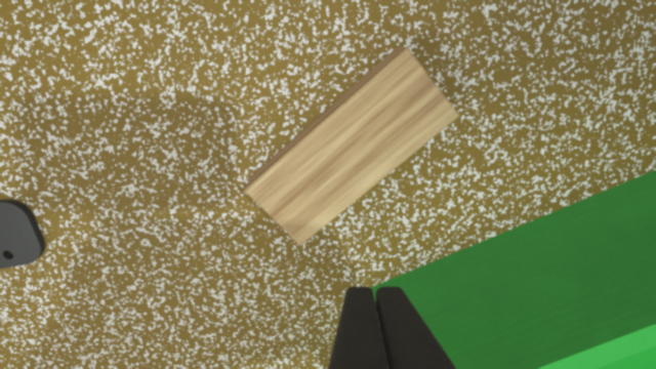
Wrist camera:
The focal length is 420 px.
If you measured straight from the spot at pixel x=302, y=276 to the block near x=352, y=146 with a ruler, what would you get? 6.8 centimeters
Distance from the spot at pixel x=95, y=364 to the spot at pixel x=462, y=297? 16.7 centimeters
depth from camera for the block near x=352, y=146 14.7 centimeters
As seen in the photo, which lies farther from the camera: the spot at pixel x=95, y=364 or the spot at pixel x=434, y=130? the spot at pixel x=95, y=364
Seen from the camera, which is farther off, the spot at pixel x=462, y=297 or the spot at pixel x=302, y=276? the spot at pixel x=302, y=276
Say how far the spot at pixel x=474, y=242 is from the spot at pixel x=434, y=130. 6.2 centimeters
